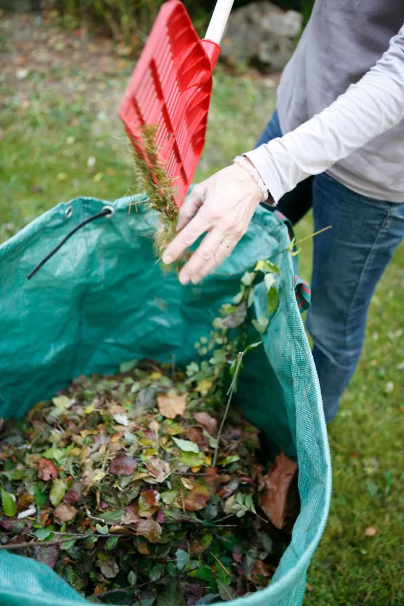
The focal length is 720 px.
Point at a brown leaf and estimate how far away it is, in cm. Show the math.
Pixel: (276, 489)
Edges: (272, 523), (283, 453)
Span in pixels = √((283 - 272)² + (523 - 453)²) = 71 px
Real span ≈ 10.9 cm
Distance from the camera = focal length · real span / span in pixels = 720 · 10.9 / 71 = 110.5 cm
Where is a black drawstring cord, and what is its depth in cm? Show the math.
Pixel: (66, 238)
Edges: (26, 276), (108, 208)
Span in pixels = √((108 - 26)² + (276 - 208)²) = 107 px
Real span ≈ 16.0 cm
Distance from the camera = focal length · real span / span in pixels = 720 · 16.0 / 107 = 107.7 cm
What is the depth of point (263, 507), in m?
1.104
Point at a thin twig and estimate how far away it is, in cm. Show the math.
Pixel: (228, 406)
Edges: (213, 466), (241, 351)
Span in pixels = √((241 - 213)² + (466 - 351)²) = 118 px
Real span ≈ 17.9 cm
Distance from the camera = focal length · real span / span in pixels = 720 · 17.9 / 118 = 109.2 cm
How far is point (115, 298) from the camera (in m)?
1.221
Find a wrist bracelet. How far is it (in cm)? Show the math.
Pixel: (253, 174)
Edges: (238, 156), (268, 196)
Span in pixels = √((268 - 238)² + (196 - 156)²) = 50 px
Real span ≈ 5.9 cm
Distance from the camera = focal length · real span / span in pixels = 720 · 5.9 / 50 = 85.0 cm
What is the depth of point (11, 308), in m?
1.041
